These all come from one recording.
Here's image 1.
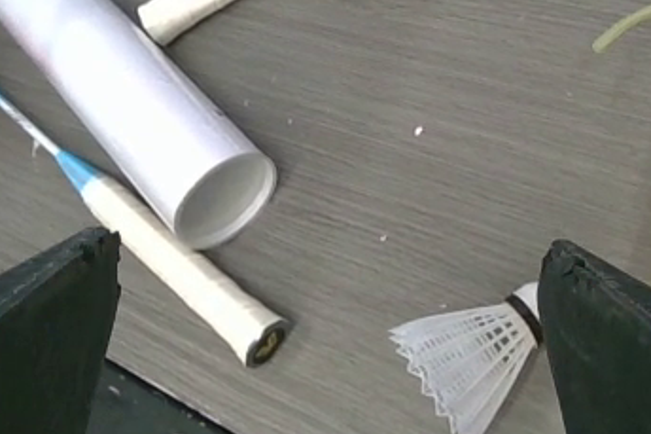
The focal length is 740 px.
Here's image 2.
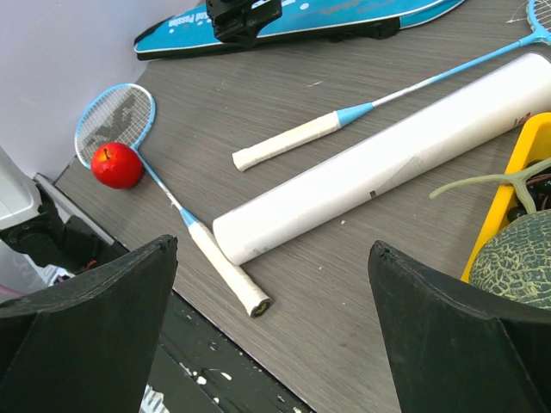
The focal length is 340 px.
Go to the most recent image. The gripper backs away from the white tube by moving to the left.
